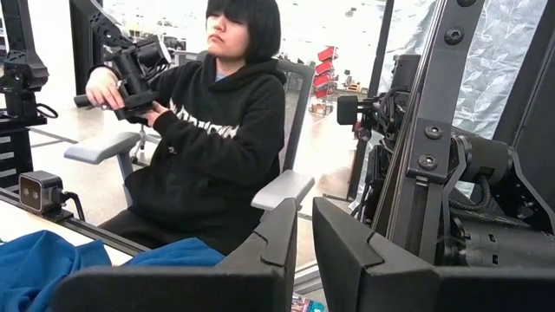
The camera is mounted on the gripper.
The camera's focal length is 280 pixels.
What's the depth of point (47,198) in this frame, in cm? 36.5 cm
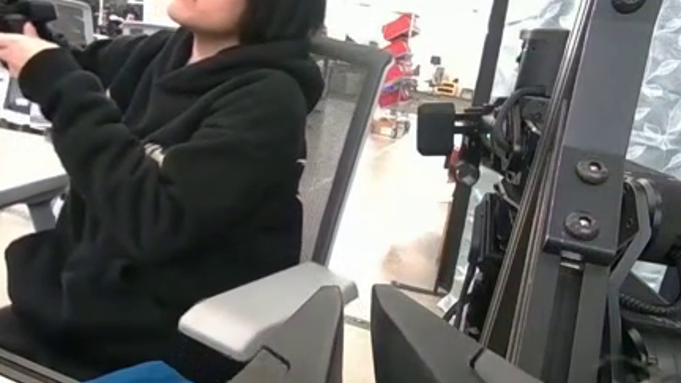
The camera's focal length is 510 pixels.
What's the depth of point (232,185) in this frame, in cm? 49.7 cm
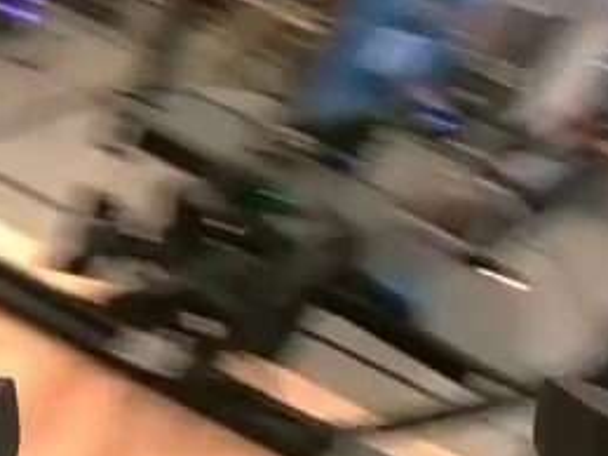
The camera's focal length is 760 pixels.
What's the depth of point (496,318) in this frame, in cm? 137.5 cm
